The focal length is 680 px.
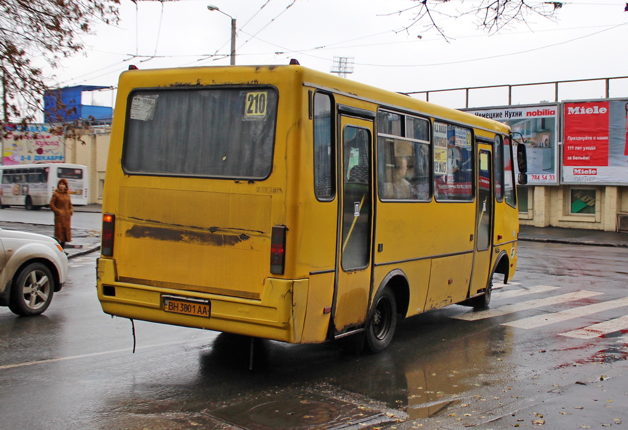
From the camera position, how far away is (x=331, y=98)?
6.50 meters

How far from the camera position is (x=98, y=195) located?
56.0 meters

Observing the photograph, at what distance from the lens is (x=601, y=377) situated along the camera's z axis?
6918mm

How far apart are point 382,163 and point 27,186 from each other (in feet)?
143

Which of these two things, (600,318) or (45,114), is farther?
(45,114)

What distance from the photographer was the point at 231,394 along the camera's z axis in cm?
592

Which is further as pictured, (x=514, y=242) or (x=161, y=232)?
(x=514, y=242)

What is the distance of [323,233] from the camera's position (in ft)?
20.5

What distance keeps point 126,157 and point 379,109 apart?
2.72 meters

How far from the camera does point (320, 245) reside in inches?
245

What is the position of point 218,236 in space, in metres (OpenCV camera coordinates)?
(-0.88, 0.20, 6.25)

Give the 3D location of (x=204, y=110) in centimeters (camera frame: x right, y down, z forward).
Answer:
(-105, -100, 645)

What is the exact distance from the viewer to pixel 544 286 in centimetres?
1338

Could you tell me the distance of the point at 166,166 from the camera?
6602mm

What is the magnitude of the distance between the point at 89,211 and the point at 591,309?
3832 centimetres

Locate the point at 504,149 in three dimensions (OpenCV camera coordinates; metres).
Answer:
(3.14, -1.08, 11.14)

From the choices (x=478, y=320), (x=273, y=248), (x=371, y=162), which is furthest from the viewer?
(x=478, y=320)

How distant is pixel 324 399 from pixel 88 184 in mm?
50496

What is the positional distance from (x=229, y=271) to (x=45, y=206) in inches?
1721

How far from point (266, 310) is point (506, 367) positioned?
9.53ft

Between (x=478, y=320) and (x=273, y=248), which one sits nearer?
(x=273, y=248)

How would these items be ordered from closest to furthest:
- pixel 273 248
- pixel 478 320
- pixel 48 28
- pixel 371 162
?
1. pixel 273 248
2. pixel 371 162
3. pixel 478 320
4. pixel 48 28

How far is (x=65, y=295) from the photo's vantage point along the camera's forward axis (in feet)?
37.8
